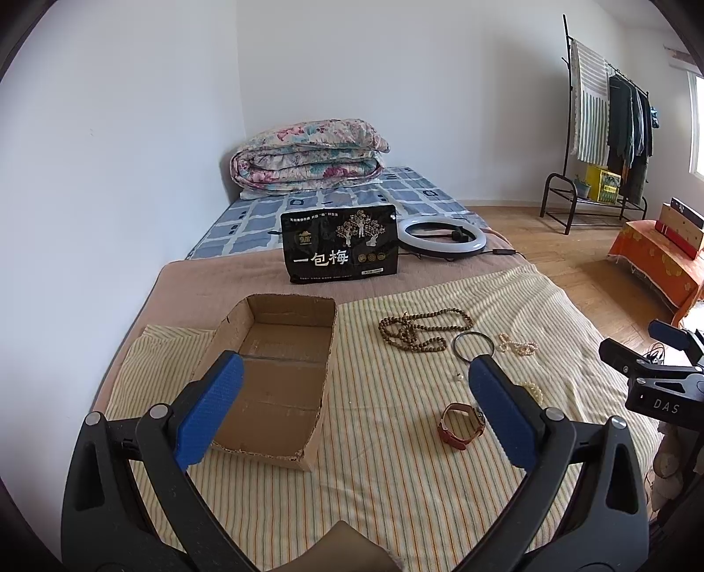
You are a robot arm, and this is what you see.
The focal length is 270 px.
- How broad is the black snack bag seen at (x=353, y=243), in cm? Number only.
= 14.7
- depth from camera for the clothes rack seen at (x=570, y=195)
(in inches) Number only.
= 56.7
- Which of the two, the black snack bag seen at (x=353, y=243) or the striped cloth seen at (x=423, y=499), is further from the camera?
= black snack bag
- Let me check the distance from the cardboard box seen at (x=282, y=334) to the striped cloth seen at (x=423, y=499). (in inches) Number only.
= 13.0
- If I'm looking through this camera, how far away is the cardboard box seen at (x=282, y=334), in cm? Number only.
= 43.6
